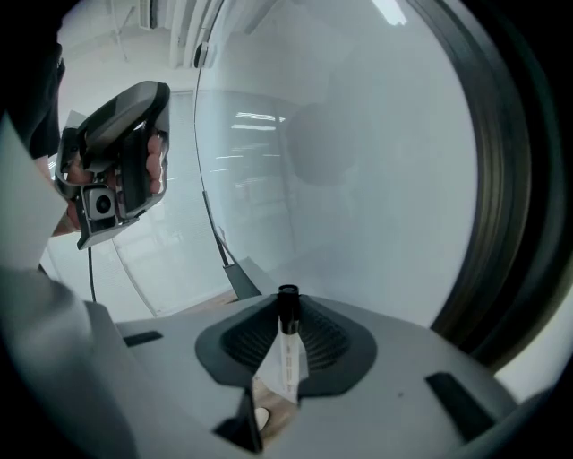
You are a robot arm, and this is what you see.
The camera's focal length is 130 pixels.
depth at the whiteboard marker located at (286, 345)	4.0 inches
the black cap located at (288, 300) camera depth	4.0 inches
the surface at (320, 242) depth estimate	4.3 inches
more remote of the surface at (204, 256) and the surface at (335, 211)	the surface at (204, 256)
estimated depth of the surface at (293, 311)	4.0 inches
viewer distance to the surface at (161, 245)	42.6 inches
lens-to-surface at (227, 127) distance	8.0 inches
